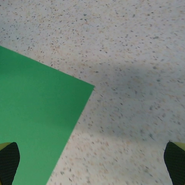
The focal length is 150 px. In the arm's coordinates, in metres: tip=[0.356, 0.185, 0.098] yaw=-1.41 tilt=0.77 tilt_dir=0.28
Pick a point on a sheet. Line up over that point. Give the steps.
Sheet: pixel (15, 115)
Spot straight below the gripper: (100, 145)
Gap right in the image: about -0.112 m
Gap up in the image: about 0.038 m
Image right, in the arm's axes = (cos(yaw), sin(yaw)) = (cos(-1.41), sin(-1.41)) = (0.160, -0.987)
Image up, in the arm's axes = (-sin(yaw), cos(yaw)) = (0.987, 0.160)
Move = gap right * image right + gap up * image up = -0.112 * (0.160, -0.987) + 0.038 * (0.987, 0.160) = (0.020, 0.117) m
Target = tip + move = (0.356, 0.185) + (0.020, 0.117) = (0.376, 0.302) m
Distance to move = sqrt(0.020^2 + 0.117^2) = 0.119 m
Lined up before moving (within 0.02 m)? 0.119 >= 0.02, so no
